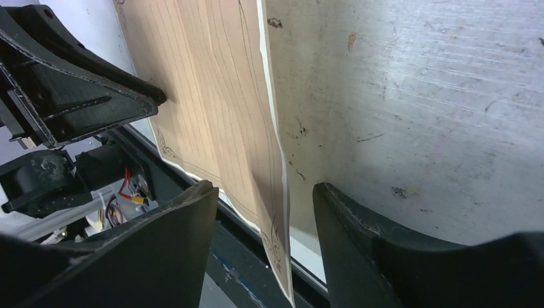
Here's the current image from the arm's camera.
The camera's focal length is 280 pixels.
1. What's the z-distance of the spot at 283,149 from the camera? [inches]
Its depth is about 6.4 inches.
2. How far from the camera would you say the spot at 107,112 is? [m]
The camera is 0.223 meters from the spot at 107,112.
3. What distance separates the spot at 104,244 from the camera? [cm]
The camera is 6.3 centimeters from the spot at 104,244.
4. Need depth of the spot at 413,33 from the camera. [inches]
Somewhere near 3.6 inches.
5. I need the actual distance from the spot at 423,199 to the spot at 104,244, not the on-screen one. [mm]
Best guess: 112 millimeters.
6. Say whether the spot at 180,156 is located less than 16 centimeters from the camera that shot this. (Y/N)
N.
